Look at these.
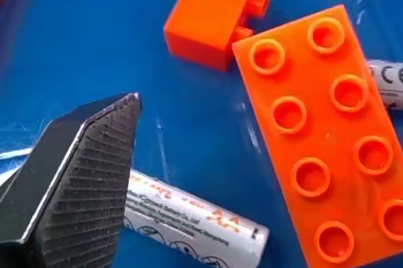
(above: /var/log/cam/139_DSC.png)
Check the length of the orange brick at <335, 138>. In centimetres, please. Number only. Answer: 5.9
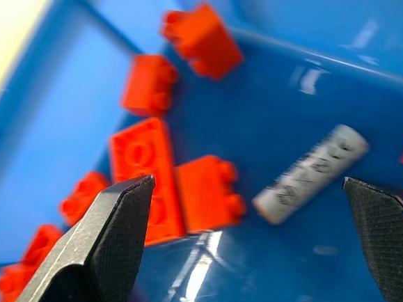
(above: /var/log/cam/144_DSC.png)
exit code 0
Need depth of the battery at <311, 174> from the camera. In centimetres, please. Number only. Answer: 10.9
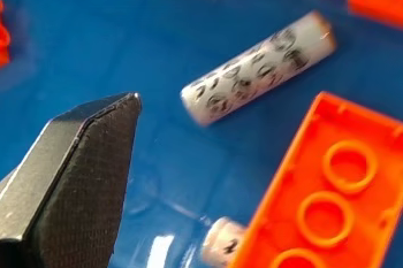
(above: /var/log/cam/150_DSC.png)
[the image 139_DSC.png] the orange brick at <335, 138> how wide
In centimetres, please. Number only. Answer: 2.9
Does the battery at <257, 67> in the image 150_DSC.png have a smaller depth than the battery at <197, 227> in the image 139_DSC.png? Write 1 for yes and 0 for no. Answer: 0
